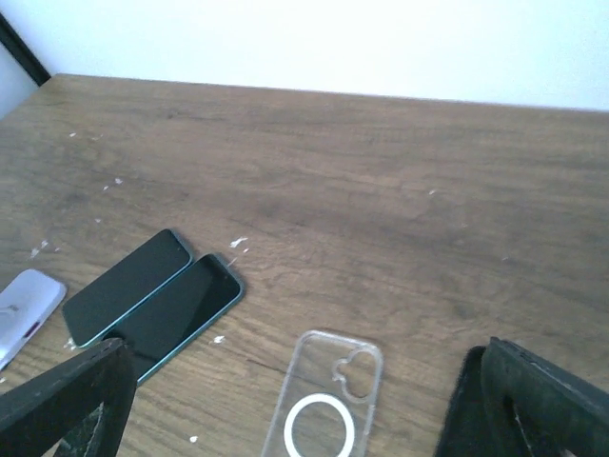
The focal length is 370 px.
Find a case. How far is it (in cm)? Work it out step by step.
Position in the image: (326, 404)
Endpoints: (282, 391), (373, 413)
Apparent size = sqrt((373 - 282)^2 + (413 - 391)^2) = 94 px
True size ≈ 7.8 cm
Distance = focal length * true size / apparent size = 370 * 7.8 / 94 = 30.7 cm
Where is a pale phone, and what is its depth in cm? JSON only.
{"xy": [29, 300], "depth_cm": 41.5}
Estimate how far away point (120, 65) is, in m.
0.696
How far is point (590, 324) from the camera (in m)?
0.303
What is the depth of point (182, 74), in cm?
65.7
